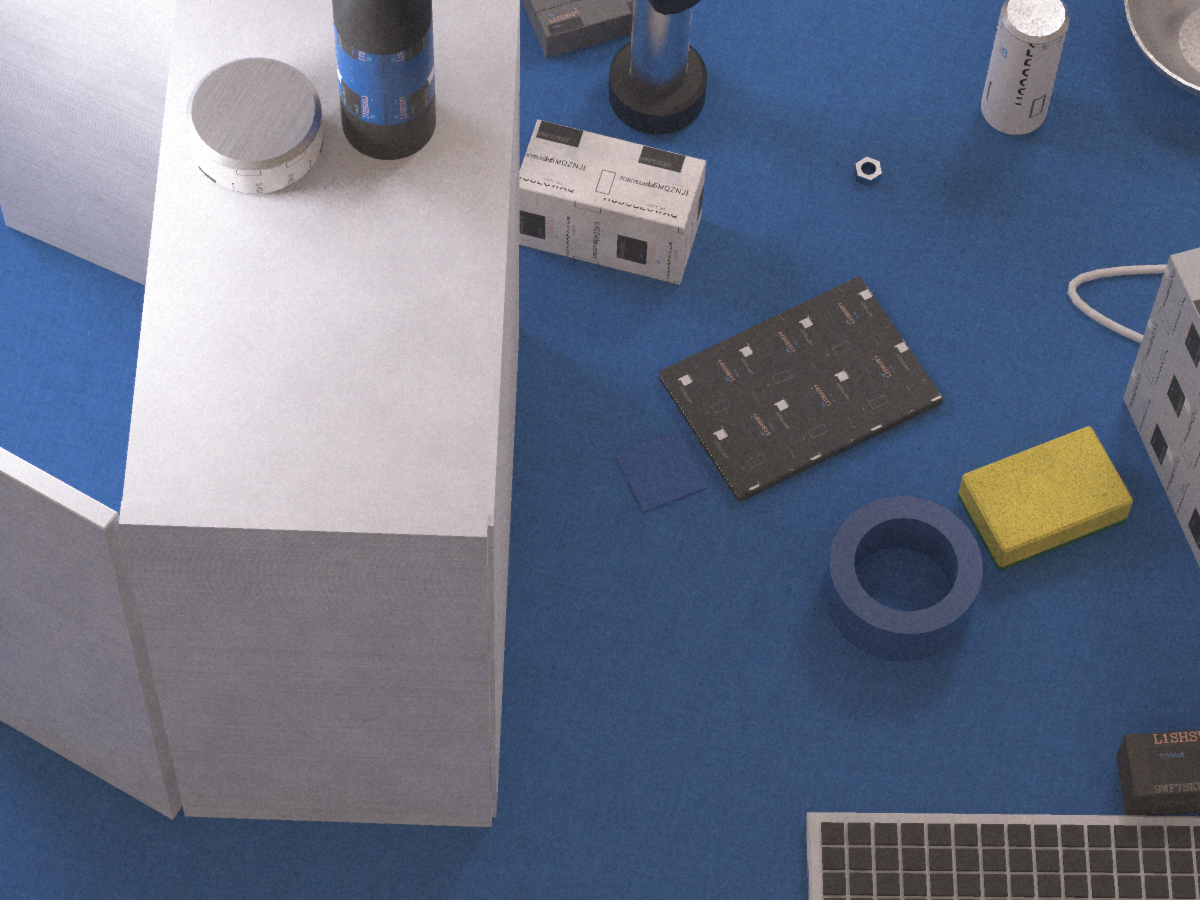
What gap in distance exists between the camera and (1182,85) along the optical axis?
2662 mm

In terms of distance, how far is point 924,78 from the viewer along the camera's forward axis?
2.717 meters

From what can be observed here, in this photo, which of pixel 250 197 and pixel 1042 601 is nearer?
pixel 250 197

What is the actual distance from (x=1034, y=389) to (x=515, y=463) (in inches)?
15.89

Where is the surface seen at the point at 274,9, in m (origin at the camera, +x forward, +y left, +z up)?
(2.176, 0.211, 0.285)

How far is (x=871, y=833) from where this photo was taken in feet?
7.840

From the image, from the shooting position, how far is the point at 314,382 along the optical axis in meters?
2.045

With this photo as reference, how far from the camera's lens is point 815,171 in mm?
2672

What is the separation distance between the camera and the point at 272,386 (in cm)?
204.3

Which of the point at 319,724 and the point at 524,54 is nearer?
the point at 319,724

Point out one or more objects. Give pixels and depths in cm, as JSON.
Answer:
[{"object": "box", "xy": [609, 201], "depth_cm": 255.6}, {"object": "can", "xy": [254, 125], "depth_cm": 209.1}]

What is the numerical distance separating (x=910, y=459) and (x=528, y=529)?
0.296 meters

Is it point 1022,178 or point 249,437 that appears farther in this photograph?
point 1022,178

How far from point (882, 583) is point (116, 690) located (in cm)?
59.9

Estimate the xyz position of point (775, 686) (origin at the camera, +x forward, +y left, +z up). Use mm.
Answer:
(2458, -128, -173)

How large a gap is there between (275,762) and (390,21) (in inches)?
22.49

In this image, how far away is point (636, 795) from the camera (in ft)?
7.922

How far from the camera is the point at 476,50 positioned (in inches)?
85.21
